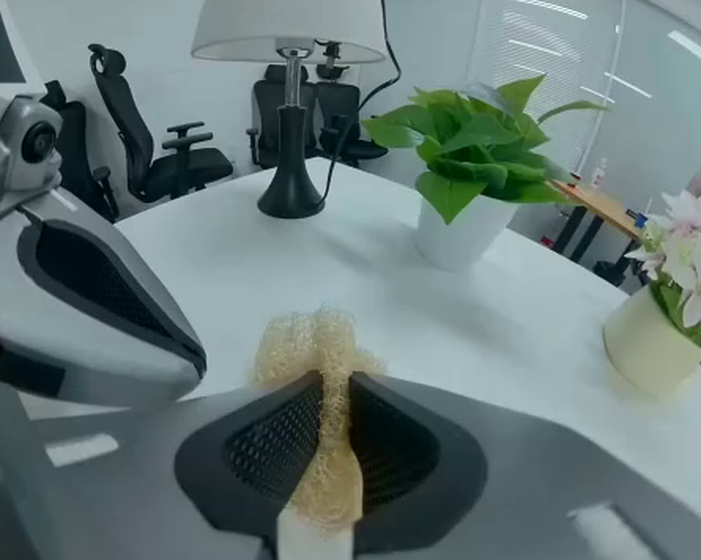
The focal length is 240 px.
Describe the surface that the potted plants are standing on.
They are standing on a smooth white tabletop.
depth from camera for the scrubber at (x=309, y=343)
Answer in a sentence.
It's roughly 4.9 inches from the lens.
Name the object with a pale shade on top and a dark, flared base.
A table lamp
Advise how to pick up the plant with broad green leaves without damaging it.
Grip the pot, not the leaves.
From the camera, how far is the surface at (x=241, y=181)? Tell me briefly.
14.3 inches, roughly.
Depth ordering question: the surface at (x=243, y=383) in front of the surface at (x=175, y=104) relative to the camera? Reply YES or NO.
YES
is the camera less than 4 inches away from the surface at (x=295, y=298)
Reply YES or NO.
NO
